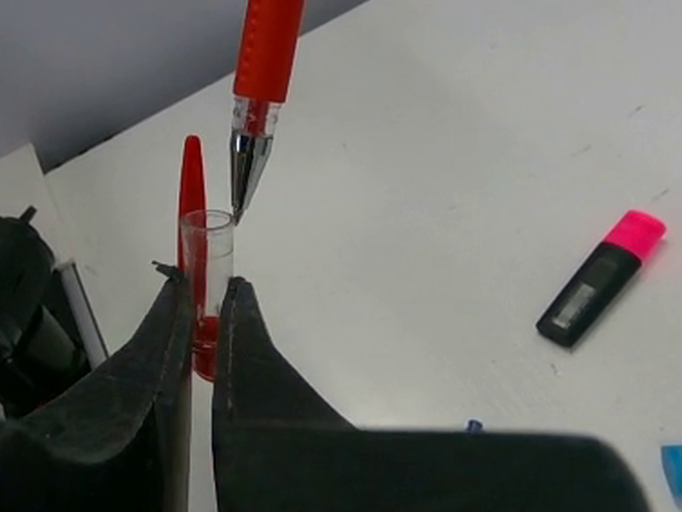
Query: For a two-finger grasp, how wide is the pink highlighter seen at column 617, row 257?
[1] 0.015 m
[2] 0.026 m
[3] 0.008 m
Result: 2
Query: depth from camera for the pink highlighter seen at column 617, row 257
[1] 0.429 m
[2] 0.633 m
[3] 0.932 m
Result: 1
